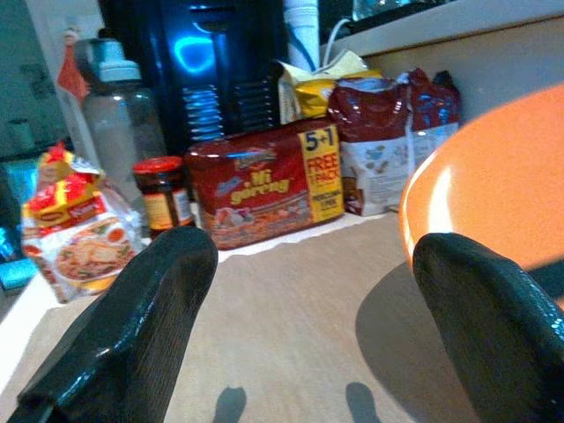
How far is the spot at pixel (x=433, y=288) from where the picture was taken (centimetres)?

The spot at pixel (x=433, y=288) sits about 9.3 centimetres away.

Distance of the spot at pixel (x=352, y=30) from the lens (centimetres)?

66.1 centimetres.

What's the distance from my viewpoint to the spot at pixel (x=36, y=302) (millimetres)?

About 371 millimetres.

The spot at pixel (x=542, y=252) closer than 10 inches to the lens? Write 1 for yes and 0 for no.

1

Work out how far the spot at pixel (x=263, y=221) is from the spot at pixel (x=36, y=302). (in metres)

Around 0.255 metres.

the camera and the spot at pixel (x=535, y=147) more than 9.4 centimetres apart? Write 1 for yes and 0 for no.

1

